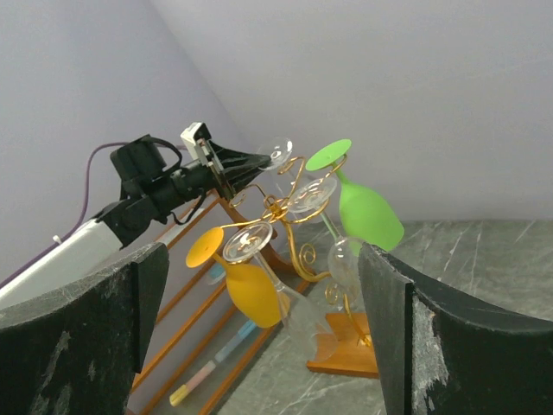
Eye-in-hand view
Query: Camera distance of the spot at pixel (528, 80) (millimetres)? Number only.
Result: 549
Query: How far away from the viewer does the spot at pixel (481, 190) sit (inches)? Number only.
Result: 28.4
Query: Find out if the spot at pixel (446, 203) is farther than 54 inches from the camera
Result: No
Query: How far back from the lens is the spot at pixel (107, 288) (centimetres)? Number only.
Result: 9.8
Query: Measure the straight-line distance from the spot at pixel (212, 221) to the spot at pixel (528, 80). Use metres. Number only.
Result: 0.711
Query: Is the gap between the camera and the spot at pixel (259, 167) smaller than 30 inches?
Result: Yes
